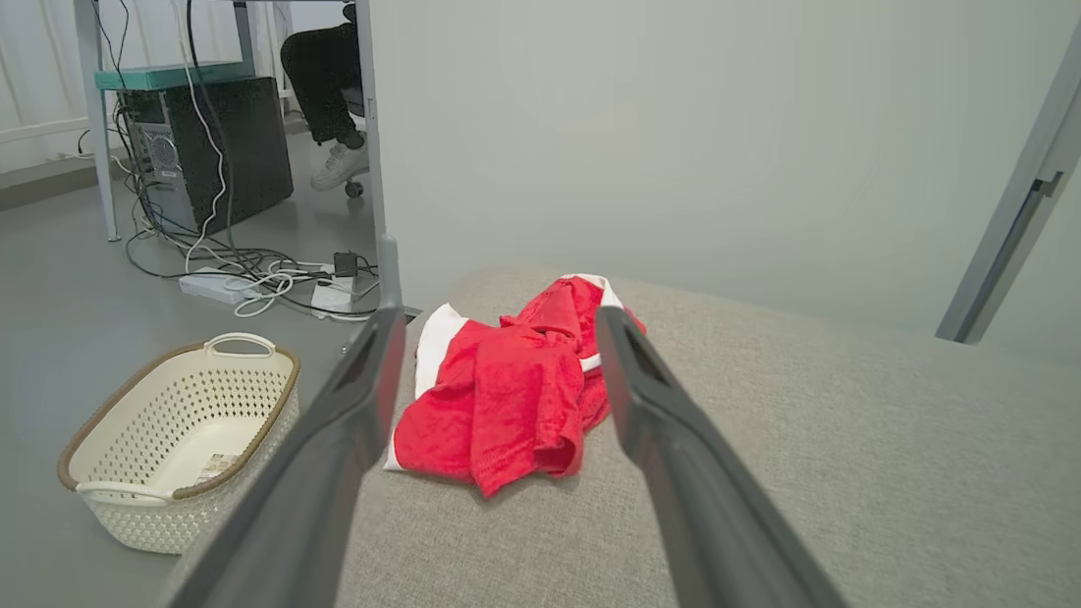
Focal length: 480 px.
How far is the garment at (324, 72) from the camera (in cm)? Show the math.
True size ~ 39.2 cm
Endpoints: (316, 30), (337, 137)
Size in the image = sqrt((337 - 316)**2 + (137 - 30)**2) = 109 px
Distance = focal length * true size / size in the image = 480 * 39.2 / 109 = 172.6 cm
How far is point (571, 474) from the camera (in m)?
0.298
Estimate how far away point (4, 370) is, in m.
1.014
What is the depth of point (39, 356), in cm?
106.7
